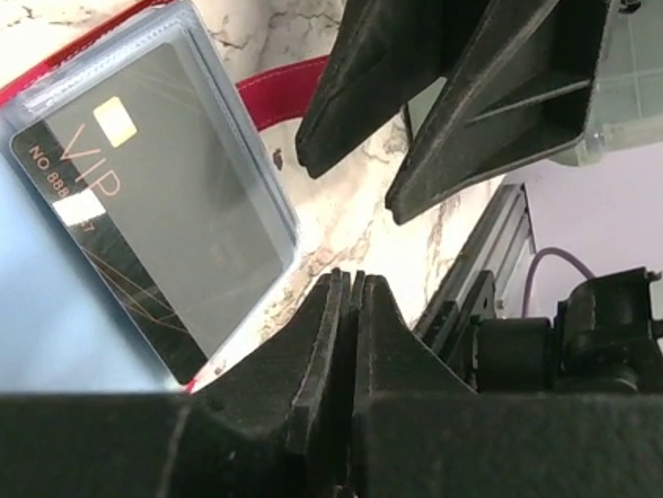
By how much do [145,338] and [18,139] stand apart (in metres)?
0.061

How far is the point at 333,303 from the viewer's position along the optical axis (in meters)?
0.120

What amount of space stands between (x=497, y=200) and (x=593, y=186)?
134 millimetres

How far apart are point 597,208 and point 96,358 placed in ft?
2.137

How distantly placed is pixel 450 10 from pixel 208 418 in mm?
214

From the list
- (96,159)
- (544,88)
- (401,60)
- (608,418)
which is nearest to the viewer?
(608,418)

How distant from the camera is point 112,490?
33mm

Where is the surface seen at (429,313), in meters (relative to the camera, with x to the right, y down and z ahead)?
(0.067, 0.044, 0.420)

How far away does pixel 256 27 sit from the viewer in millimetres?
258

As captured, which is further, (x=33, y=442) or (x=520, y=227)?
(x=520, y=227)

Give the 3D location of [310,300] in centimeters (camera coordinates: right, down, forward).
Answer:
(-0.4, 1.0, 12.2)

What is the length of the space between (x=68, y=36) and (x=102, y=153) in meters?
0.041

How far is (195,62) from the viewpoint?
0.606ft

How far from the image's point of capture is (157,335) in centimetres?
17.6

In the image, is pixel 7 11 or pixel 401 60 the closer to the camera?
pixel 7 11

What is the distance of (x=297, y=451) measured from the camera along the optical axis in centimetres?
5.6

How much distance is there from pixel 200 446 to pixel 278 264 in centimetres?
17.9

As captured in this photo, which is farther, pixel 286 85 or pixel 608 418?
pixel 286 85

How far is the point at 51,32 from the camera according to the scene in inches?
6.67

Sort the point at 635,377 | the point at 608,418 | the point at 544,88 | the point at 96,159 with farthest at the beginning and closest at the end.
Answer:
the point at 635,377
the point at 544,88
the point at 96,159
the point at 608,418

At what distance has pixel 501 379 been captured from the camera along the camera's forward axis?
44.6 centimetres

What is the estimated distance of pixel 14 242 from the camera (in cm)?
14.1

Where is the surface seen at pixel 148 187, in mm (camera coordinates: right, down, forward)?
(-49, -17, 171)
